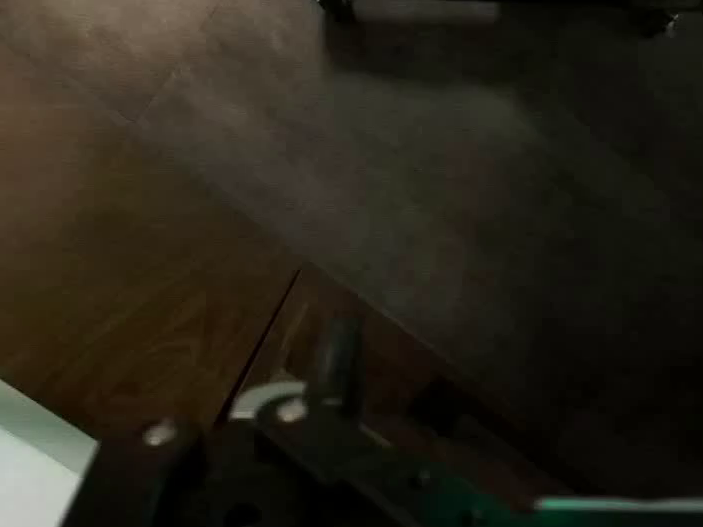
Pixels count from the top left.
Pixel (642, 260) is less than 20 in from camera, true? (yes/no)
No
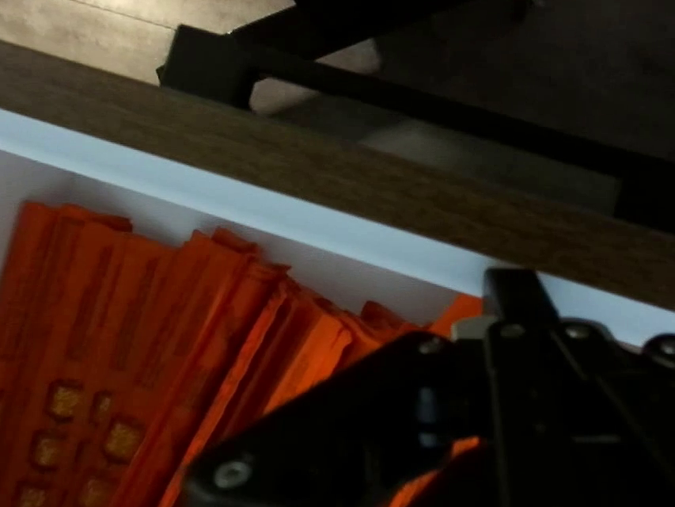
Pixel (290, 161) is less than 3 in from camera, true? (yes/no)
No
